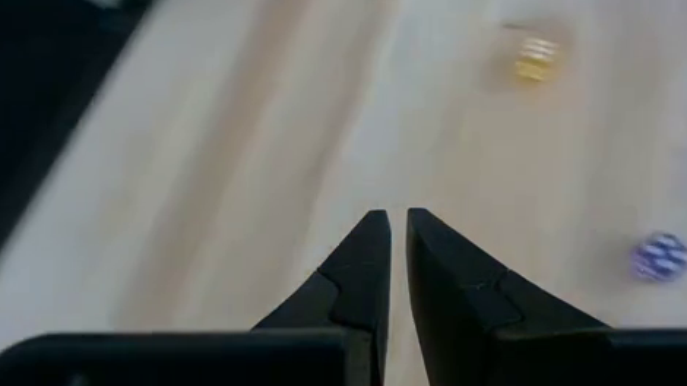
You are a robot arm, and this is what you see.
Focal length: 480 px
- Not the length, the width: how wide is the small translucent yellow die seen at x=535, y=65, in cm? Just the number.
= 1.8
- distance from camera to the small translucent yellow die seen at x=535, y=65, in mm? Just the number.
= 216
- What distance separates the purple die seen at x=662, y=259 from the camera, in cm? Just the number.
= 16.8
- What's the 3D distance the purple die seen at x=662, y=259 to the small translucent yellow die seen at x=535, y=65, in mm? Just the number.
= 96
